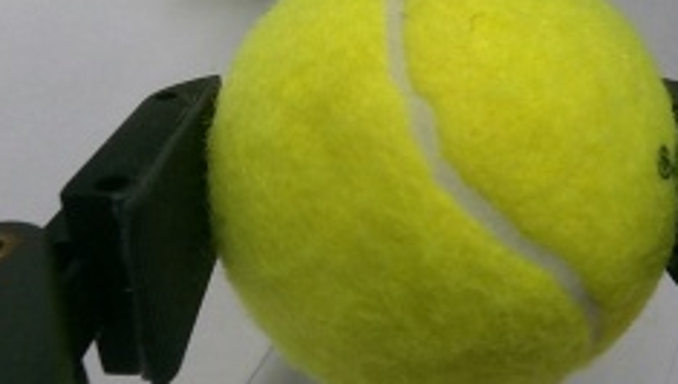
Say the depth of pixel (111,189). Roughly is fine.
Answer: 81 millimetres
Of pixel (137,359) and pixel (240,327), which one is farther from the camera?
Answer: pixel (240,327)
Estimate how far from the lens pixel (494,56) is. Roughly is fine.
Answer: 73 millimetres
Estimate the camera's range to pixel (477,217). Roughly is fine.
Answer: 72 millimetres
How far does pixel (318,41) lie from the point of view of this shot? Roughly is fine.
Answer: 79 millimetres
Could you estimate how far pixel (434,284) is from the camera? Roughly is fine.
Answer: 74 millimetres
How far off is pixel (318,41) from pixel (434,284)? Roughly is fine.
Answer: 33 millimetres
